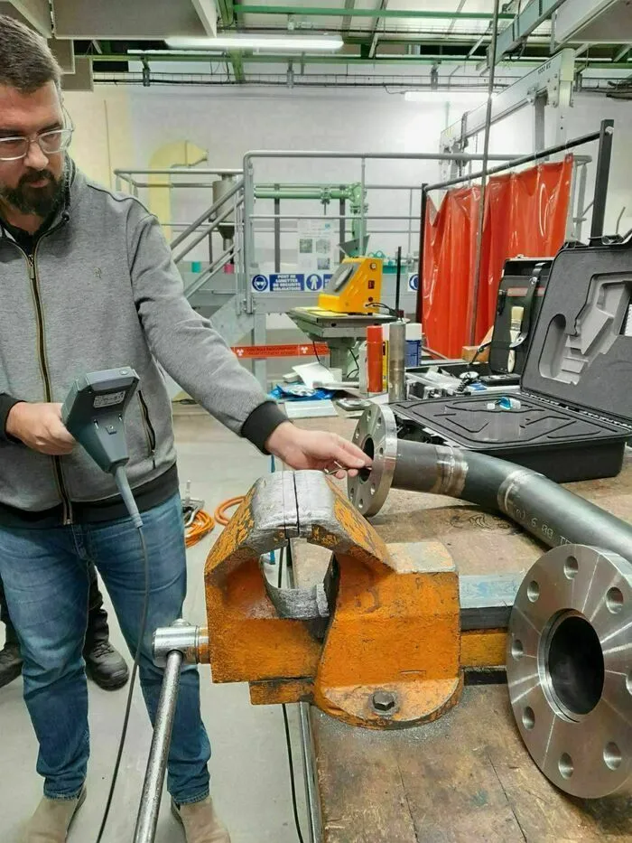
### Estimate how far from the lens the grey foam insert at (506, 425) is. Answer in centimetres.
131.8 centimetres

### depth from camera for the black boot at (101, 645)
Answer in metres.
1.736 metres

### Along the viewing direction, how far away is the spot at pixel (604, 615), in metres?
0.814 metres

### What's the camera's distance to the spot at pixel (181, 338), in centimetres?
115.0 centimetres

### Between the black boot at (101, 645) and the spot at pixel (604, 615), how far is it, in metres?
1.253 metres

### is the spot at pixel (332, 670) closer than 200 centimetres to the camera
yes

